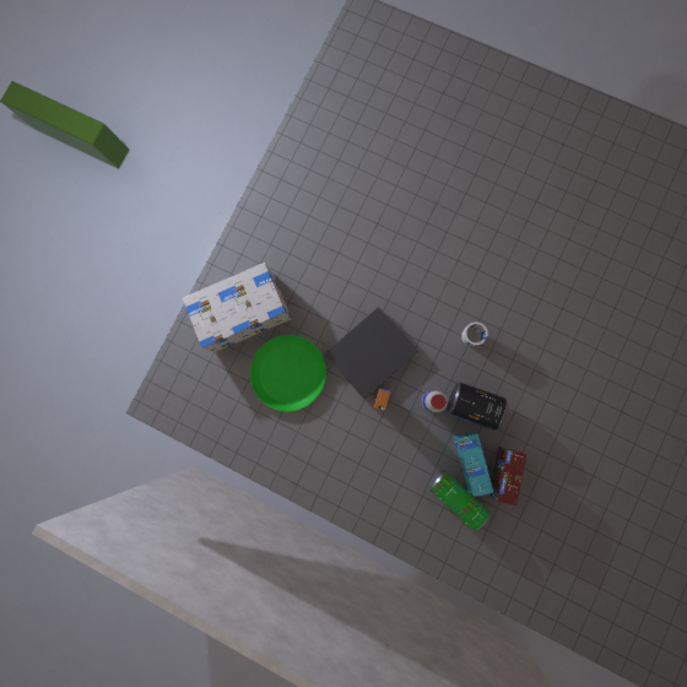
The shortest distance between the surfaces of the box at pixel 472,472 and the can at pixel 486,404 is 1.9 centimetres.
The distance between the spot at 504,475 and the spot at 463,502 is 10.3 centimetres.
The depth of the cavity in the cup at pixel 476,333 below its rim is 5.4 centimetres.
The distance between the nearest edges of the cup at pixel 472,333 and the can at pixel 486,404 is 8.5 centimetres.
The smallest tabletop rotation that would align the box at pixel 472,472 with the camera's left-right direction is 77 deg.
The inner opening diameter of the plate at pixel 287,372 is 17.1 centimetres.
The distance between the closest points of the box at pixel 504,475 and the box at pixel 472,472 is 1.0 centimetres.
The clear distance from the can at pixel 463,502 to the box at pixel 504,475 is 2.6 centimetres.
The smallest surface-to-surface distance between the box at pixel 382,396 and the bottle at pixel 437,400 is 7.7 centimetres.
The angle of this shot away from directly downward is 7 deg.
